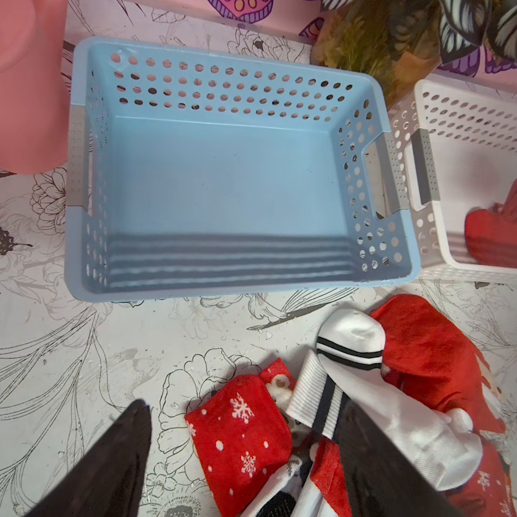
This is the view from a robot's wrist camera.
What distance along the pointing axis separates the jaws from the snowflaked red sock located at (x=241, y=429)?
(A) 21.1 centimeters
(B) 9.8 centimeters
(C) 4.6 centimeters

B

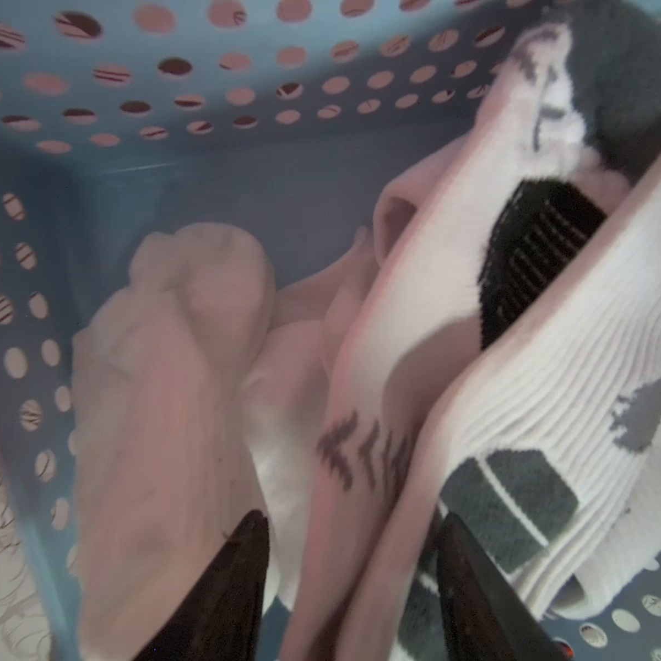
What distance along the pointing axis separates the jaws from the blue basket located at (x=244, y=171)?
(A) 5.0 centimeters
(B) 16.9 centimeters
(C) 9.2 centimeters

C

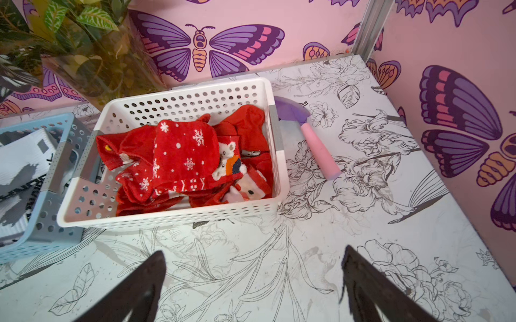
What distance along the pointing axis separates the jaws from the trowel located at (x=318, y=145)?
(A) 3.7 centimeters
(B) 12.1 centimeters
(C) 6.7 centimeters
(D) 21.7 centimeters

D

